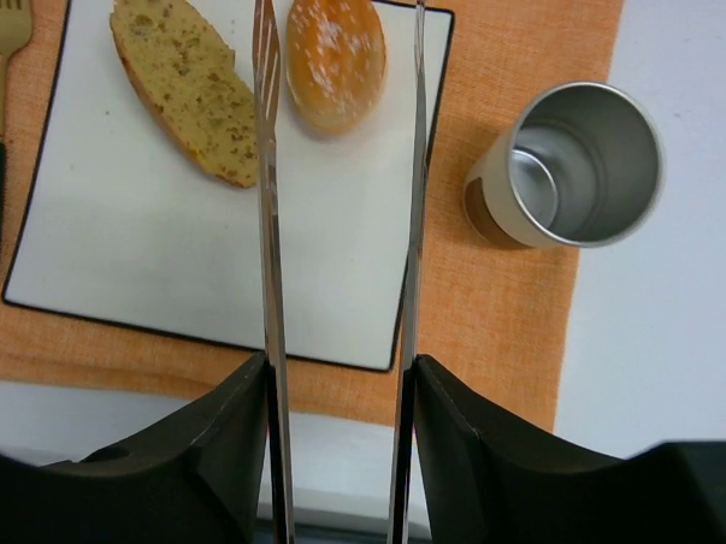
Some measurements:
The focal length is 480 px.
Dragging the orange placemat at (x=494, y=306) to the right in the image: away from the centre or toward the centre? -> Away from the centre
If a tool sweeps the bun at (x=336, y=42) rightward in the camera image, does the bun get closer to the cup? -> Yes
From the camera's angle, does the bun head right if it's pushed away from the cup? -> No
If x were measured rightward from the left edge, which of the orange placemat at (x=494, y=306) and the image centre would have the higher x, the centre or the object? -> The object
